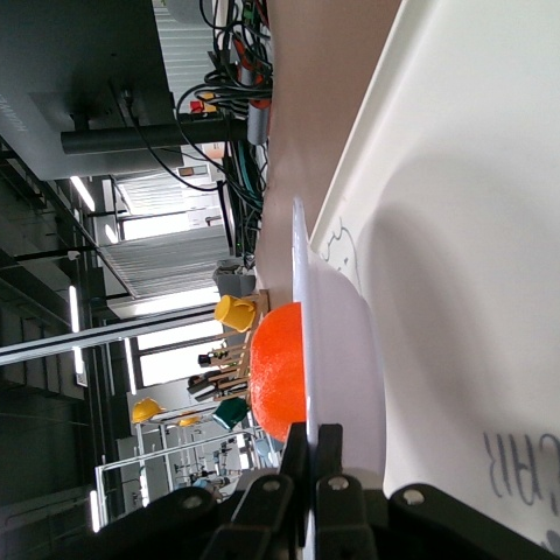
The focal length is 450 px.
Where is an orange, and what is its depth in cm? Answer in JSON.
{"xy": [277, 369], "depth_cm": 20.5}
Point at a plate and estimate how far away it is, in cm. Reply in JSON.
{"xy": [342, 351], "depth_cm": 17.9}
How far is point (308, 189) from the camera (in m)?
0.480
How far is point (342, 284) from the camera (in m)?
0.202
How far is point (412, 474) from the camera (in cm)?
31.0
